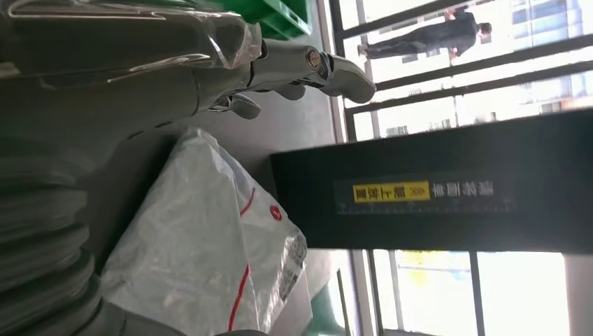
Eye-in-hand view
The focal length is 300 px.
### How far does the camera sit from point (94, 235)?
Point (94, 235) sits about 22.1 centimetres away.

